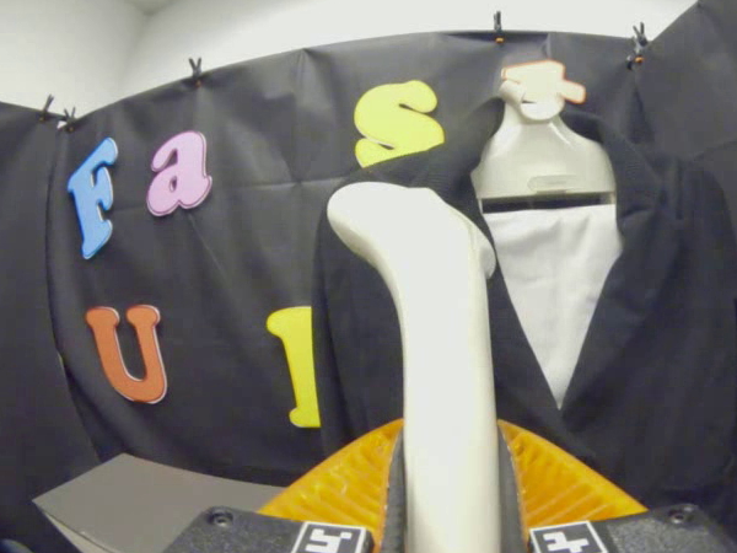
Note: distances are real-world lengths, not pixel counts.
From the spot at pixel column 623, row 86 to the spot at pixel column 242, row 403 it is 56.2cm.
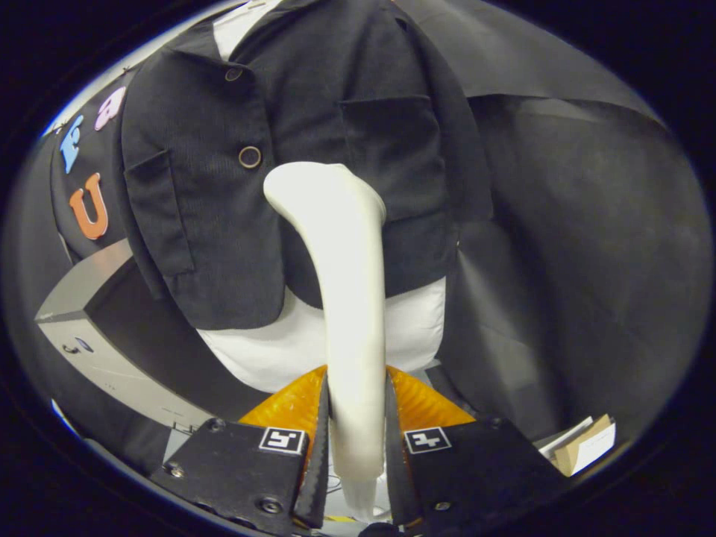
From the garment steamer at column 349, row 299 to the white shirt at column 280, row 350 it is 19.3cm.
